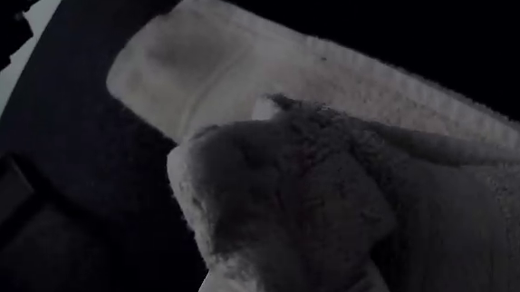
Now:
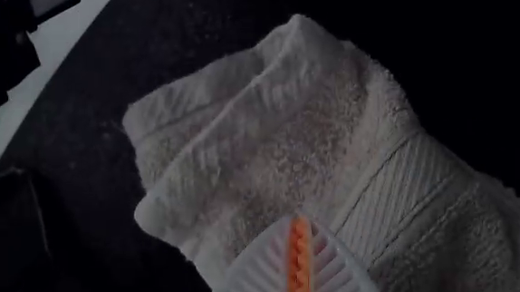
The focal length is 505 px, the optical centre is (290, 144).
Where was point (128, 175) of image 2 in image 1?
[82, 123]
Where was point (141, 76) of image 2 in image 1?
[84, 56]
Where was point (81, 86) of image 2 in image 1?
[40, 80]
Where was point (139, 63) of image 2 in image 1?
[82, 49]
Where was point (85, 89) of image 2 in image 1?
[44, 81]
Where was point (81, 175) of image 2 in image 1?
[48, 140]
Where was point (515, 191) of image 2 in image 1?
[325, 39]
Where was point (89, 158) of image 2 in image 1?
[53, 125]
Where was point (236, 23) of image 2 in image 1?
[144, 0]
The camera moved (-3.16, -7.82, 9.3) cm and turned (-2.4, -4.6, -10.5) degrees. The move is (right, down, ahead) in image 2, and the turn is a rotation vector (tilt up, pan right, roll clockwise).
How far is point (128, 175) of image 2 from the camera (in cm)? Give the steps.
Match in image 1: (82, 123)
Lens distortion: too large to triangulate
Depth ≈ 29.0 cm
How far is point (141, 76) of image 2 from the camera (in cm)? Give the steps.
Match in image 1: (84, 56)
Lens distortion: too large to triangulate
Depth ≈ 32.0 cm
